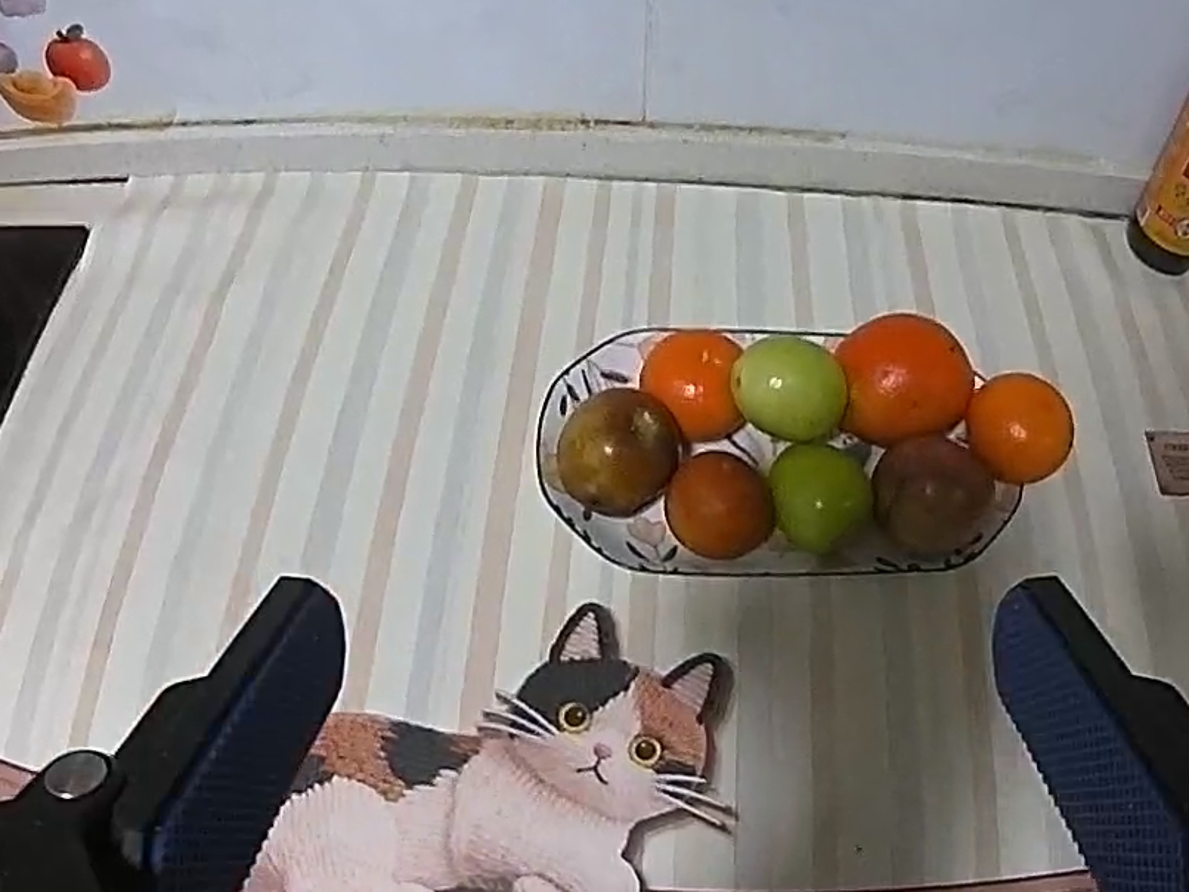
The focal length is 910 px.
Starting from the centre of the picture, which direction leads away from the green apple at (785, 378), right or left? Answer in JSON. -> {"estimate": "left"}
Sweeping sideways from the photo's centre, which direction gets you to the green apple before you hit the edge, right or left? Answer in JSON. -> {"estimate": "right"}
